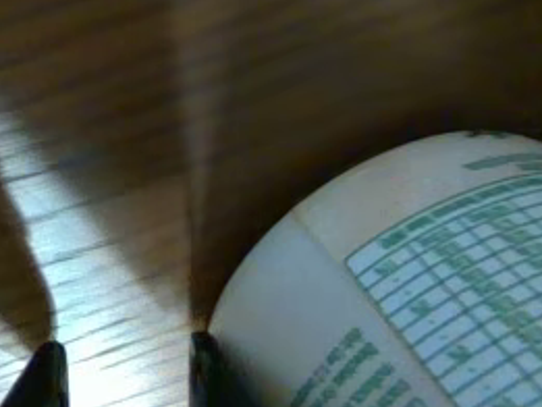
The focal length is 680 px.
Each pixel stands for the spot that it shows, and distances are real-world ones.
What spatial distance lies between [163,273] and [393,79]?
4.1cm

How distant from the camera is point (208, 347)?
90mm

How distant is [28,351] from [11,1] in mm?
54

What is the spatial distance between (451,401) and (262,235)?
38 mm

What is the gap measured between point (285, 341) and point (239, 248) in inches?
0.83

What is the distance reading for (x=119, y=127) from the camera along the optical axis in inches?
3.06

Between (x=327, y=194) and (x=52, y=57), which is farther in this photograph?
(x=327, y=194)

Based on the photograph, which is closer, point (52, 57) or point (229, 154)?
point (52, 57)

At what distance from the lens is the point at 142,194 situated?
0.281 ft

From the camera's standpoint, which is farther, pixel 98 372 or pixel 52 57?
pixel 98 372

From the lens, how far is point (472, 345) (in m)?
0.074

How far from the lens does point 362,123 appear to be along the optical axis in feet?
0.316

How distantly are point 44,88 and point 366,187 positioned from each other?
0.043 meters

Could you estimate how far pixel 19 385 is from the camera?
2.98 inches

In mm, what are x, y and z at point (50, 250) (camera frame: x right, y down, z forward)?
(-28, 6, 85)

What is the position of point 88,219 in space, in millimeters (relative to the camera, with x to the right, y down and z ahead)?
(-23, 2, 84)

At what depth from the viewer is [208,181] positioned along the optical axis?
9.0cm

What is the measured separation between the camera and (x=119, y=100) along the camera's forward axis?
0.248ft

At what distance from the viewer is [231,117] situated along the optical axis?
0.085m

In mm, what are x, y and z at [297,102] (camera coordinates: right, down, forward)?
(3, -13, 88)
